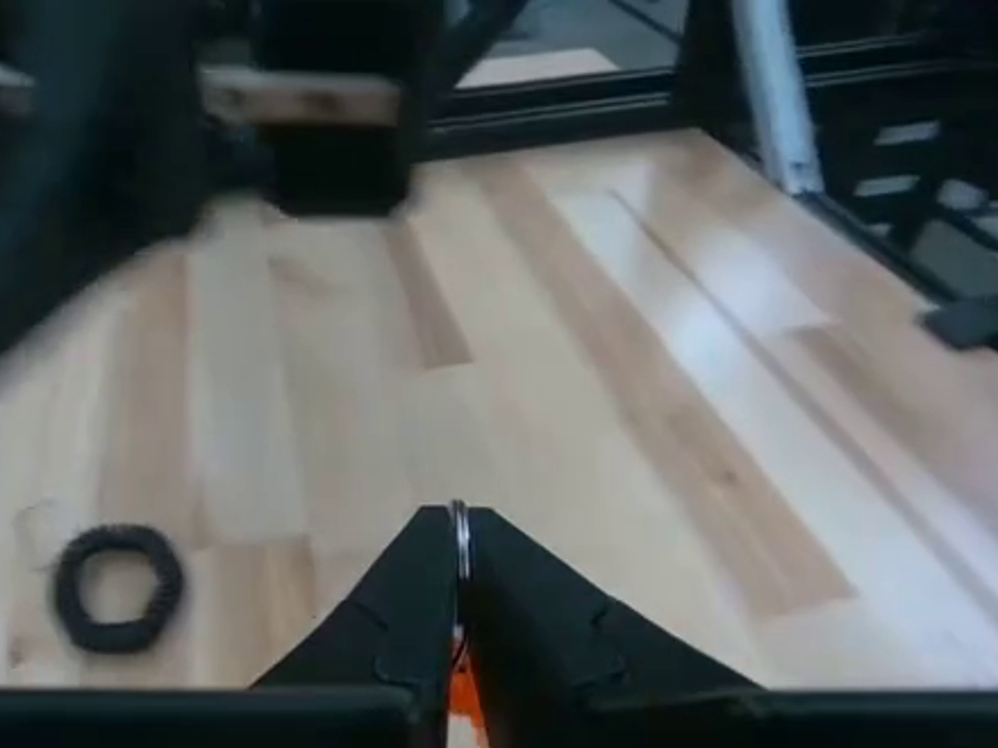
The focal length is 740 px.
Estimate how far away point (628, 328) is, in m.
0.356
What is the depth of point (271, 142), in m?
0.176
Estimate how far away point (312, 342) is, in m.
0.360
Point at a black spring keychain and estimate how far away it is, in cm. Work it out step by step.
Location: (103, 637)
Edges: (53, 589), (183, 589)
Apparent size = 183 - 53 = 130 px
Physical size ≈ 4.5 cm
Depth = focal length × physical size / apparent size = 740 × 4.5 / 130 = 25.6 cm
